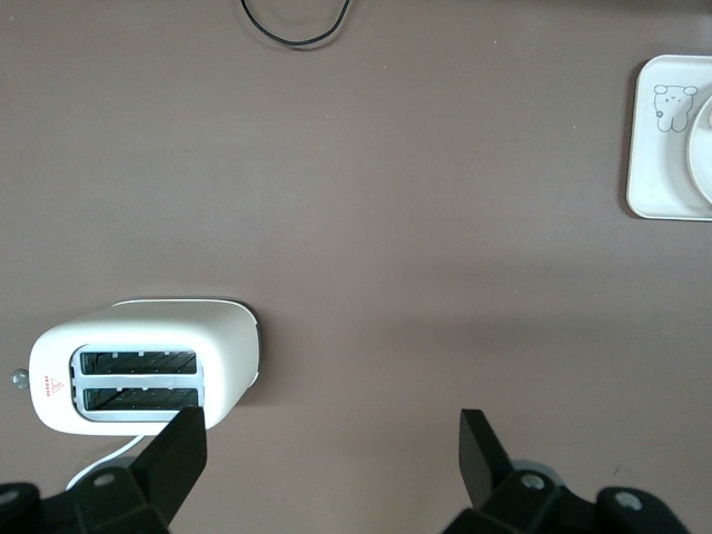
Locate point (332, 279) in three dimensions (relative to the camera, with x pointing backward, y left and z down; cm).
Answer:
(-62.0, 3.9, 1.1)

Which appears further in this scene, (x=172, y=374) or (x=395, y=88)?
(x=395, y=88)

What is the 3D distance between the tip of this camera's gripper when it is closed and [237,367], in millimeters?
377

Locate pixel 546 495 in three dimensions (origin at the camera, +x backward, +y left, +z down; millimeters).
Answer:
(-99, -43, 52)

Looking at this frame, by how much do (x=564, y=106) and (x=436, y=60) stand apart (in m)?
0.190

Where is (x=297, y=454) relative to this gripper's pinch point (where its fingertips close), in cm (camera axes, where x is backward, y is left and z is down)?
(-47.8, 8.2, 21.1)

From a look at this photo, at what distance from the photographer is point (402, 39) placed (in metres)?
0.591

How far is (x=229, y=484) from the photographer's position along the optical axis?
0.647 metres

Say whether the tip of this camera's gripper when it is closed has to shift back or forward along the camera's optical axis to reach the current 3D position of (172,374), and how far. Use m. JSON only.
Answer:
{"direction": "forward", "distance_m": 0.316}

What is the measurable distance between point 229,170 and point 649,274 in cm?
61.9

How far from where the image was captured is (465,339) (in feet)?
2.057

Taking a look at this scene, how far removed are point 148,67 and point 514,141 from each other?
0.522 m

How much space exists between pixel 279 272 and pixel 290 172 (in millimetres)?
141

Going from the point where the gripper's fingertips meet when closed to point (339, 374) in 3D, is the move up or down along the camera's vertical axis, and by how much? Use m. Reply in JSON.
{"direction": "down", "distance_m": 0.088}

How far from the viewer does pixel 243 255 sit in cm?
61.8

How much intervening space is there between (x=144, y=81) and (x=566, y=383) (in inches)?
29.30

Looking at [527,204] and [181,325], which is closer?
[181,325]

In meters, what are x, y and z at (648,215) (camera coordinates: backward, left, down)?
(-0.606, -0.409, -0.080)

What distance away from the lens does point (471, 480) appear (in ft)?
0.432

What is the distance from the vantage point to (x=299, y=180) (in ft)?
1.995

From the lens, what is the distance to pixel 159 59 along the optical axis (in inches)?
23.40

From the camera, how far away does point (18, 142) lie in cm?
60.4

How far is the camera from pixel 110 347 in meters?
0.471

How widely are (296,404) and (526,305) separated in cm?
36.6

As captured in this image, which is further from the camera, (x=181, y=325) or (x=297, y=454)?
(x=297, y=454)
